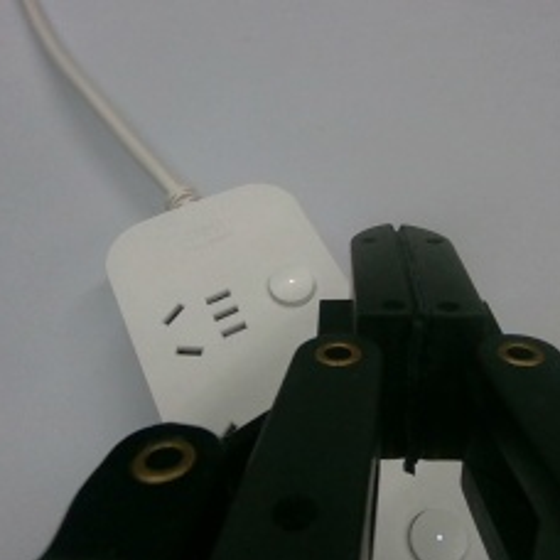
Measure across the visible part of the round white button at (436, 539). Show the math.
Real size ≈ 1.5 cm
Edge pixels: (411, 539), (467, 539)
Apparent size = 467 − 411 = 56 px
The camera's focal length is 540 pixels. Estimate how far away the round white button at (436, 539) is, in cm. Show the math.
Depth = focal length × real size / apparent size = 540 × 1.5 / 56 = 14.5 cm
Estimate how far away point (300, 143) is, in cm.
25.2
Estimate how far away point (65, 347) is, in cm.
19.0
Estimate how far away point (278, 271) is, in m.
0.17
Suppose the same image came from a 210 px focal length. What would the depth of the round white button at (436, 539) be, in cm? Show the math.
Depth = focal length × real size / apparent size = 210 × 1.5 / 56 = 5.6 cm
